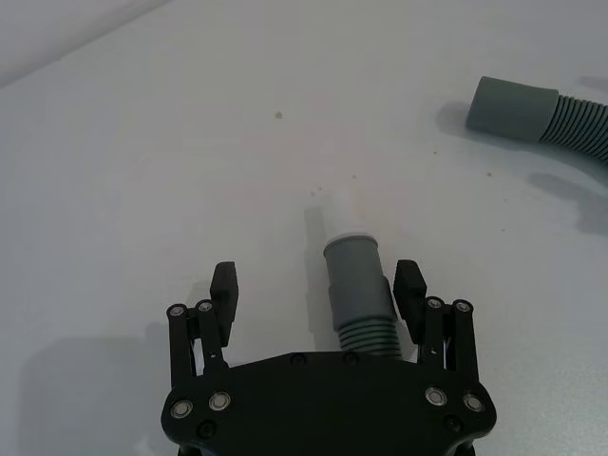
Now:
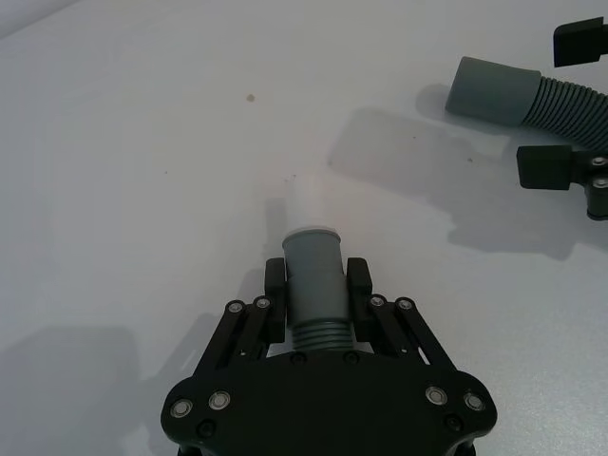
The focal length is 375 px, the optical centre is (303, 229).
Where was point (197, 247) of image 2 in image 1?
[230, 255]
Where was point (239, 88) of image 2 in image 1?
[269, 107]
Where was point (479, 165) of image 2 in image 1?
[499, 180]
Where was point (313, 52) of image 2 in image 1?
[338, 73]
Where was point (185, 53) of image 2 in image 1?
[219, 75]
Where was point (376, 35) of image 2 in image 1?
[398, 57]
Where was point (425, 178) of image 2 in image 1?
[446, 191]
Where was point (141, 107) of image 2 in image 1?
[178, 125]
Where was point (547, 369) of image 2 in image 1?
[570, 377]
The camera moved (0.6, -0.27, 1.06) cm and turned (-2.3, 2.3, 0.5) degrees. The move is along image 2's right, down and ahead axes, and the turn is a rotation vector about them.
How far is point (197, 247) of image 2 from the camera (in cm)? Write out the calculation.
In image 1: (230, 255)
Lens distortion: small
With the camera's turn undone = (230, 255) rotated by (2.3, -2.3, -0.5) degrees = (215, 241)
Disparity in x = 215 − 197 = 18 px
Pixels from centre = 215 − 303 = -88 px
Depth = (focal length × move right − pixels from centre × move ahead) ÷ disparity = (375 × 0.6 − (-88) × 1.06) ÷ 18 = (225 − (-93.28)) ÷ 18 = 318.28 ÷ 18 = 17.7 cm
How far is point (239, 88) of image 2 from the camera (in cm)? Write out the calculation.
In image 1: (269, 107)
Lens distortion: small
With the camera's turn undone = (269, 107) rotated by (2.3, -2.3, -0.5) degrees = (252, 90)
Disparity in x = 252 − 239 = 13 px
Pixels from centre = 252 − 303 = -51 px
Depth = (focal length × move right − pixels from centre × move ahead) ÷ disparity = (375 × 0.6 − (-51) × 1.06) ÷ 13 = (225 − (-54.06)) ÷ 13 = 279.06 ÷ 13 = 21.5 cm
